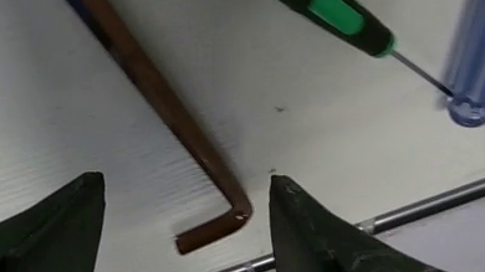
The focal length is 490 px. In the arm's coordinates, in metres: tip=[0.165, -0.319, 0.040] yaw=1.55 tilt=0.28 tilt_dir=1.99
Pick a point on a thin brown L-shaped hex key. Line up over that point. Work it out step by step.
Thin brown L-shaped hex key: at (124, 55)
Spot straight below the gripper: (169, 133)
Error right in the image ≈ -0.011 m
Error up in the image ≈ 0.035 m
Image right, in the arm's axes = (cos(yaw), sin(yaw)) = (cos(1.55), sin(1.55)) = (0.021, 1.000)
Image up, in the arm's axes = (-sin(yaw), cos(yaw)) = (-1.000, 0.021)
Move = error right * image right + error up * image up = -0.011 * (0.021, 1.000) + 0.035 * (-1.000, 0.021) = (-0.035, -0.010) m
New position = tip + move = (0.165, -0.319) + (-0.035, -0.010) = (0.130, -0.329) m
Distance to move = sqrt((-0.035)^2 + (-0.010)^2) = 0.036 m
Already lined up (within 0.02 m)? 0.036 >= 0.02, so no
